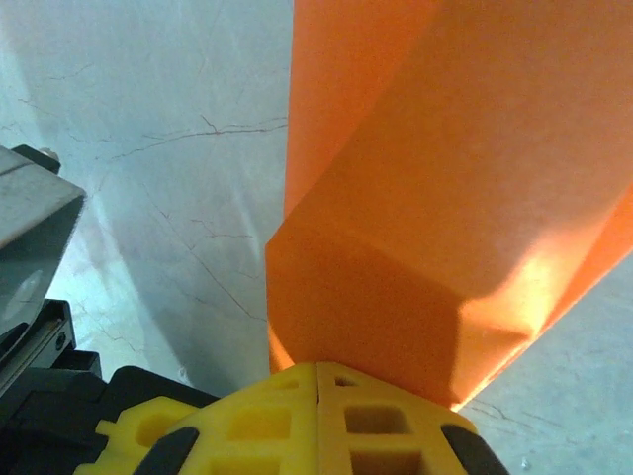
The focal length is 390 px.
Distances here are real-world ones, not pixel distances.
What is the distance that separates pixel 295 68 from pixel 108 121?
0.090 m

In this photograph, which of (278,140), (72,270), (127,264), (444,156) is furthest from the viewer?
(72,270)

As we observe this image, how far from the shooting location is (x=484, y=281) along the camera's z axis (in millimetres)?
62

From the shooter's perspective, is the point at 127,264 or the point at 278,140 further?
the point at 127,264

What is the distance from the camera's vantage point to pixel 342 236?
77 millimetres

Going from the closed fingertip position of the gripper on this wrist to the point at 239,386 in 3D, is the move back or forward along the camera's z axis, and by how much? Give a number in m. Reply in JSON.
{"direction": "forward", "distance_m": 0.029}

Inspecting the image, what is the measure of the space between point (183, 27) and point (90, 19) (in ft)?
0.176

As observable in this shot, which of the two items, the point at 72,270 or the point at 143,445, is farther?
the point at 72,270

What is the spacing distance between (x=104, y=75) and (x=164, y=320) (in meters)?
0.088

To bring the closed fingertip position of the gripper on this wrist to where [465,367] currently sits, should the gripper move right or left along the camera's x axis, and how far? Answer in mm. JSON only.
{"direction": "right", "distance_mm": 25}

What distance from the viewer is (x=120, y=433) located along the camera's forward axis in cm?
9.2

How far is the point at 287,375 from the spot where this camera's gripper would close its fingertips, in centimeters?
1.3

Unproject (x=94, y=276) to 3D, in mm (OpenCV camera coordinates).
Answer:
(-101, 17, 179)

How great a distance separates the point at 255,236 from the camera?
101mm

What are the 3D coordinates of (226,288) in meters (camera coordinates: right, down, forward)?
(-0.025, 0.015, 0.114)

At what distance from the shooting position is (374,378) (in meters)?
0.081

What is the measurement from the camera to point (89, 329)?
0.200 metres

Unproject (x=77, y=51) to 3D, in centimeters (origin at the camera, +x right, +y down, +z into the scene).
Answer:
(-8.6, -6.8, 14.0)

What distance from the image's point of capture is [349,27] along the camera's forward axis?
0.222 ft

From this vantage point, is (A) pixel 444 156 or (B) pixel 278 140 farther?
(B) pixel 278 140

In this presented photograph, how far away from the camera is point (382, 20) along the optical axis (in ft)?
0.208

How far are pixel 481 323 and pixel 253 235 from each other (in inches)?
2.31

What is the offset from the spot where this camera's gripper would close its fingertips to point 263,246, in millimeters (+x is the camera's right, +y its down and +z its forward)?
(-14, -33, 7)

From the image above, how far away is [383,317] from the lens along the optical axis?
76mm

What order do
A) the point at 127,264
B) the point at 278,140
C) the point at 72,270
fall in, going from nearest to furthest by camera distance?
the point at 278,140 → the point at 127,264 → the point at 72,270

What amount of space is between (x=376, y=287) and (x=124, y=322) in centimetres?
13.6
